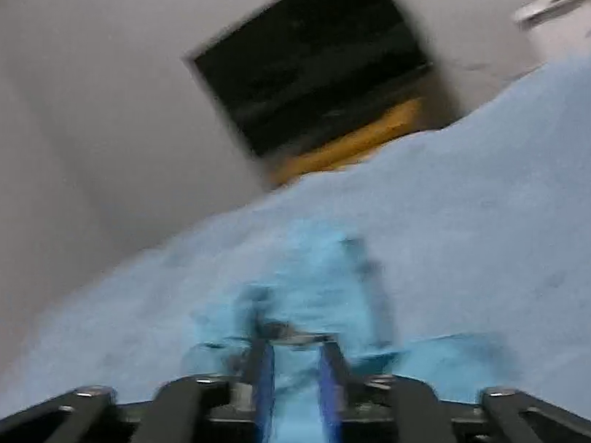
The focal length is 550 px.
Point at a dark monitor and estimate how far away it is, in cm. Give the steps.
Location: (333, 44)
Edge pixels: (275, 1), (341, 111)
Apparent span = sqrt((341 - 275)**2 + (111 - 1)**2) = 128 px
Actual span ~ 42.8 cm
Depth = focal length * actual span / apparent span = 550 * 42.8 / 128 = 183.9 cm
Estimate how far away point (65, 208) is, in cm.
264.1
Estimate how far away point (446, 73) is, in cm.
167.9
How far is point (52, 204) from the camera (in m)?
2.601
